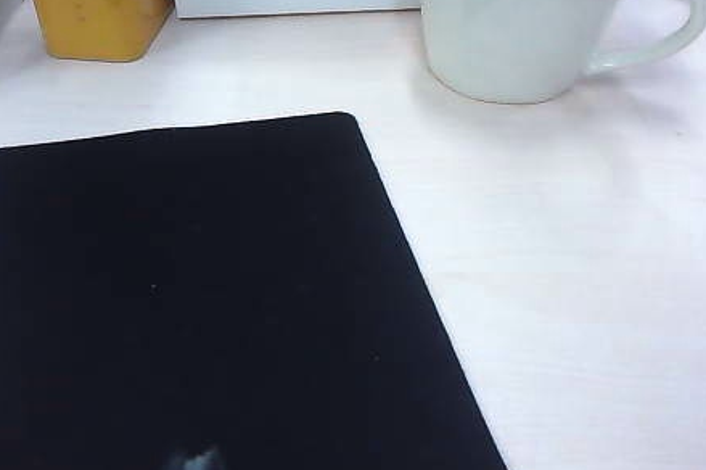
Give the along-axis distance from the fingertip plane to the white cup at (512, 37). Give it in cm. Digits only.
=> 26.6
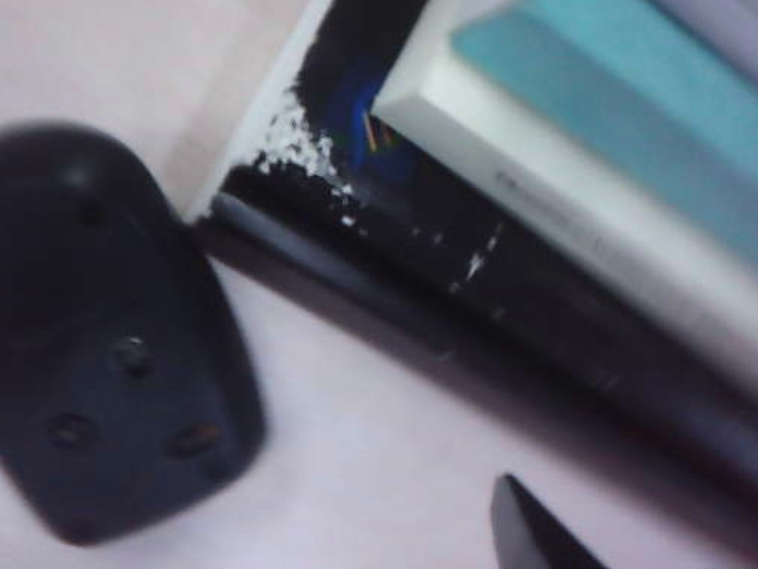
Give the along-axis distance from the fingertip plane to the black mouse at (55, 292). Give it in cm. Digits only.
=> 4.2
